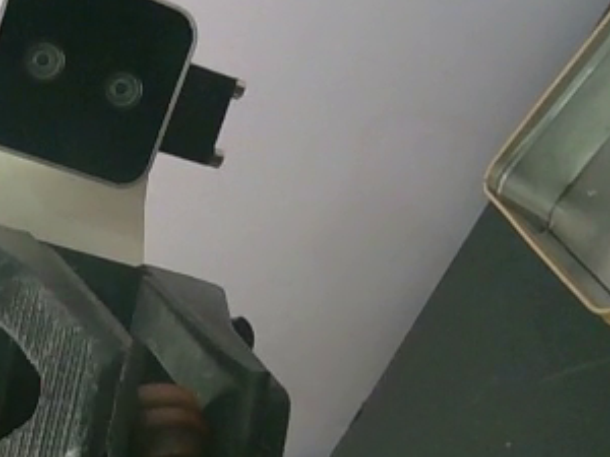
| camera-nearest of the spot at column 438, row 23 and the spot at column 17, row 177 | The spot at column 17, row 177. |
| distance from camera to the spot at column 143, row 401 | 97 millimeters. |
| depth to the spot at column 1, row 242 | 126 millimeters. |
